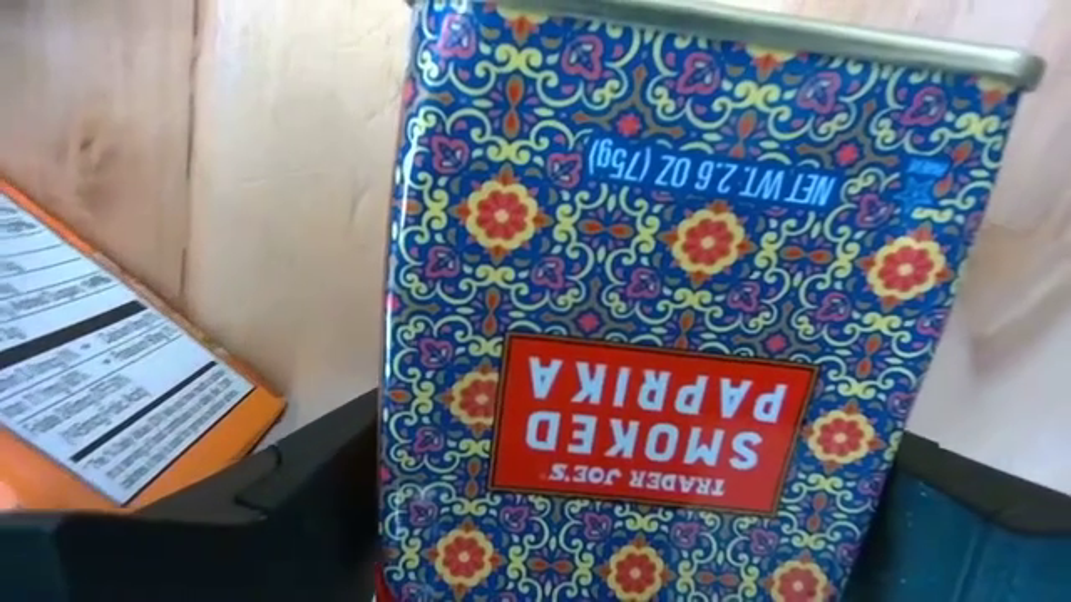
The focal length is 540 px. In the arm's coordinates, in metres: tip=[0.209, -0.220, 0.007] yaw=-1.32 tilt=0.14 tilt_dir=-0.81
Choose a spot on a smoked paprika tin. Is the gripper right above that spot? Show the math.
Smoked paprika tin: pixel (696, 173)
Where the gripper would land: (590, 400)
Gap right in the image ~ 0.001 m
Gap up in the image ~ 0.046 m
Image right, in the arm's axes = (cos(yaw), sin(yaw)) = (cos(-1.32), sin(-1.32)) = (0.248, -0.969)
Image up, in the arm's axes = (-sin(yaw), cos(yaw)) = (0.969, 0.248)
Move = gap right * image right + gap up * image up = 0.001 * (0.248, -0.969) + 0.046 * (0.969, 0.248) = (0.045, 0.010) m
Goal = tip + move = (0.209, -0.220) + (0.045, 0.010) = (0.254, -0.210) m
Distance to move = sqrt(0.045**2 + 0.010**2) = 0.046 m
Lined up (within 0.02 m)? 0.046 >= 0.02, so no
